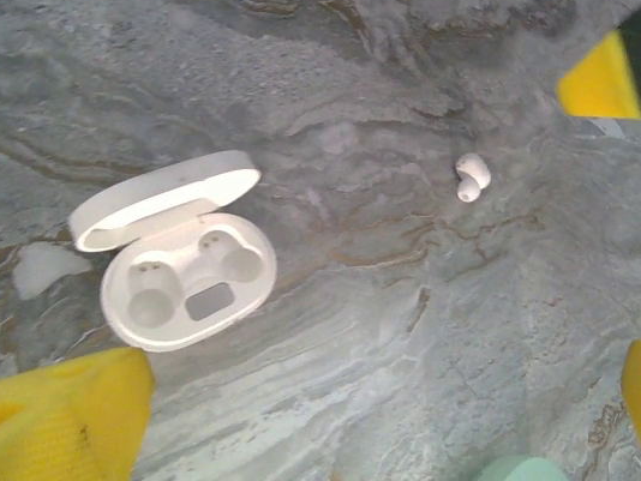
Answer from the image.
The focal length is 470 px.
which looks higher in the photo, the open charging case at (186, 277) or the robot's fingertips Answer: the open charging case at (186, 277)
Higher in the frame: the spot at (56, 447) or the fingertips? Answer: the fingertips
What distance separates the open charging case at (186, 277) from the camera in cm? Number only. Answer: 16.3
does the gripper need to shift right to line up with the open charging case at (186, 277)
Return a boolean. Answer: false
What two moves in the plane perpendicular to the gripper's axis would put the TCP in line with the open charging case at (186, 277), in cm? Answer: left 6.8 / down 2.5
